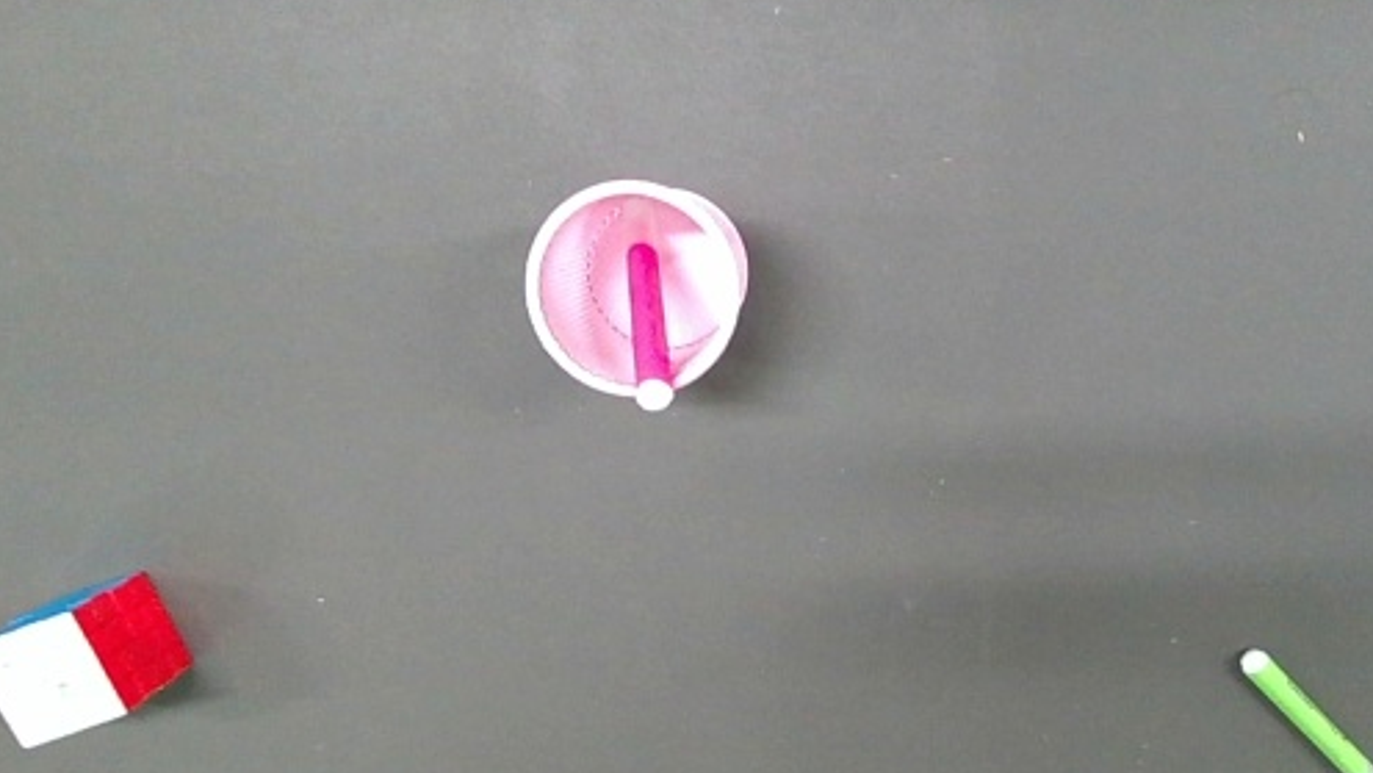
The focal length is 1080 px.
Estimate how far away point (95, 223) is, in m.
0.540
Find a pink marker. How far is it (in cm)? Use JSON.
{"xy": [643, 264], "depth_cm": 49.3}
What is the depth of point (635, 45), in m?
0.518
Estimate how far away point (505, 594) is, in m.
0.589
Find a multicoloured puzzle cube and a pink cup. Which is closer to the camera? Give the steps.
Multicoloured puzzle cube: pixel (73, 666), depth ≈ 53.5 cm
Pink cup: pixel (638, 322), depth ≈ 46.7 cm
Depths: 46.7 < 53.5
Closer to the camera: pink cup
